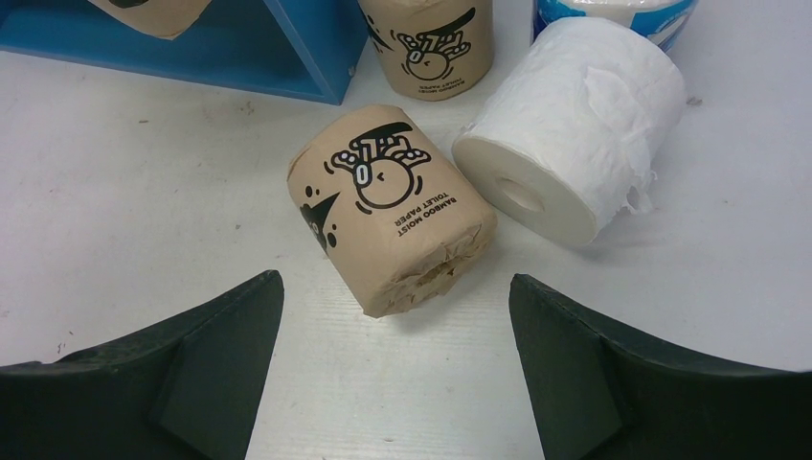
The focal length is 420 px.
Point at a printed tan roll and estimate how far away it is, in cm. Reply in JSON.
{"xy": [398, 218], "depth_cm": 24.1}
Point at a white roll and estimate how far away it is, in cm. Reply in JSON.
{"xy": [556, 148], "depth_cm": 22.5}
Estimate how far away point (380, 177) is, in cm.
25.1
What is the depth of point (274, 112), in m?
0.412
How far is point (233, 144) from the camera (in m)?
0.411
